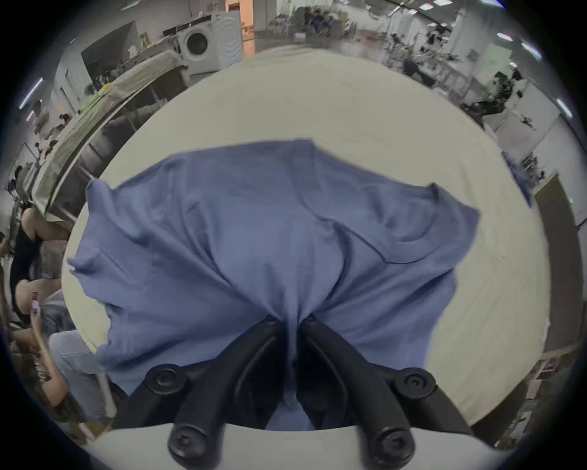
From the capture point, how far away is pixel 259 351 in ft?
0.218

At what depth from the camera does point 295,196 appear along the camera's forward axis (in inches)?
5.16

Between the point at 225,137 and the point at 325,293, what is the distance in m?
0.200

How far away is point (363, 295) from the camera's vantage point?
0.109 metres

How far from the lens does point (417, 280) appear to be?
4.39 inches

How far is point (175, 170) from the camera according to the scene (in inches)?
5.70

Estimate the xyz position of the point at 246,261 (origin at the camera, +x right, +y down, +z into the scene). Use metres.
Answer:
(-0.030, 0.017, 0.109)

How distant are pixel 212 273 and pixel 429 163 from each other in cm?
27.4

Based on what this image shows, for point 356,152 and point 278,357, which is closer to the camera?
point 278,357

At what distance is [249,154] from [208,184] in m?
0.050

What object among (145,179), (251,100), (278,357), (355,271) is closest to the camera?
(278,357)

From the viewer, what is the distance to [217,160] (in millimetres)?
146

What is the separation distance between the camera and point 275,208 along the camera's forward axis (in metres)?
0.125

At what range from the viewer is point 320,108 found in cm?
20.6

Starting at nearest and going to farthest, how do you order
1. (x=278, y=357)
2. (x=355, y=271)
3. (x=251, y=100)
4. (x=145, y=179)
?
(x=278, y=357), (x=355, y=271), (x=145, y=179), (x=251, y=100)

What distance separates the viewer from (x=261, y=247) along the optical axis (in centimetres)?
11.2

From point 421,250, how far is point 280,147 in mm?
161

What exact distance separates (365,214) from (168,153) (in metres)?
0.243

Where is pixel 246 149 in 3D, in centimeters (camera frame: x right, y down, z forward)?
(-4.7, -8.6, 15.5)

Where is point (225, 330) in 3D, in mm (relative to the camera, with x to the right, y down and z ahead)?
(-46, 64, 100)

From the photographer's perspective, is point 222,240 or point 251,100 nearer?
point 222,240

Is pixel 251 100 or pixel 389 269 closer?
pixel 389 269
